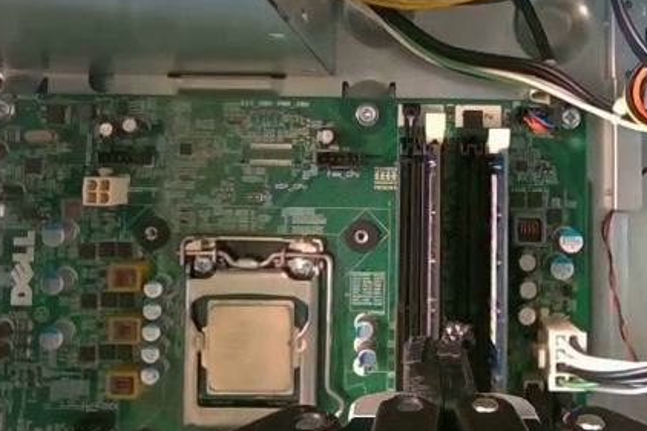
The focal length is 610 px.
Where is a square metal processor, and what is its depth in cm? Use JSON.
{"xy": [249, 348], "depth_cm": 21.0}
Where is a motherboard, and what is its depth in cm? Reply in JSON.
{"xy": [166, 270], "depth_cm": 21.5}
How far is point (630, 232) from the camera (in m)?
0.231
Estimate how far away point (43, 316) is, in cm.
21.7
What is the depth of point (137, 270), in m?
0.209
